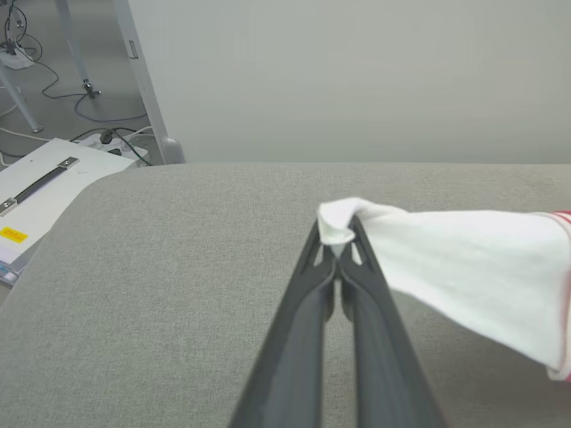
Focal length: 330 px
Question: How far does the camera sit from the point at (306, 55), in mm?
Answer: Measured from the camera, the point at (306, 55) is 558 mm away.

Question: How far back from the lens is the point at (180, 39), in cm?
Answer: Measured from the camera, the point at (180, 39) is 56.2 cm away.

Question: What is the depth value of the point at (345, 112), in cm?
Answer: The z-distance from the camera to the point at (345, 112) is 63.3 cm.

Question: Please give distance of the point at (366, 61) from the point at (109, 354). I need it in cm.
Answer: Straight-line distance, the point at (366, 61) to the point at (109, 354): 55.7 cm.

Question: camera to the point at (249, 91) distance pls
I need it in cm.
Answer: The point at (249, 91) has a depth from the camera of 62.1 cm.

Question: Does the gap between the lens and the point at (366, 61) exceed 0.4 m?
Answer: Yes

